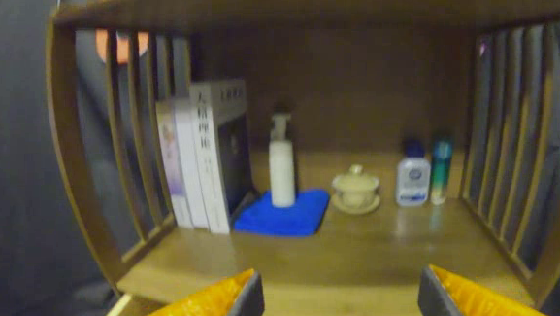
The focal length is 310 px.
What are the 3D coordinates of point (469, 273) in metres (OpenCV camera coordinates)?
(0.231, 0.174, 0.318)

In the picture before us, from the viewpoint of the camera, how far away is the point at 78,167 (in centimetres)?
31.2

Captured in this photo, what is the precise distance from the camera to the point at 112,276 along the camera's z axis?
1.141 ft

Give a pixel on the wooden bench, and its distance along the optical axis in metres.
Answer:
[346, 267], 0.381 metres

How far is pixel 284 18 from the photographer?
42.7cm

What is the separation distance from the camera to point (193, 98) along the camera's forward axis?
435 mm

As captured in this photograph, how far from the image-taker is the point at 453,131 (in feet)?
1.658

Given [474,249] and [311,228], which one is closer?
[474,249]

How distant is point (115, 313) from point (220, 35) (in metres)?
0.553

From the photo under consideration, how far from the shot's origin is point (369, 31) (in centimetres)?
48.8

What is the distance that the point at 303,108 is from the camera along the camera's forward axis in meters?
0.562

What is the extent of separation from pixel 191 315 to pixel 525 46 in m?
0.442

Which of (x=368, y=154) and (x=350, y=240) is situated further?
(x=368, y=154)

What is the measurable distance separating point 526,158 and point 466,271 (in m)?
0.190

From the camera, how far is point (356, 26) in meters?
0.481

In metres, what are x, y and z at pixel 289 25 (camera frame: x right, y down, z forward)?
(0.007, -0.255, 0.486)

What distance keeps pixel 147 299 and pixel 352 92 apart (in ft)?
1.633

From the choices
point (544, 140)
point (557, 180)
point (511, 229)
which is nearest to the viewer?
point (544, 140)
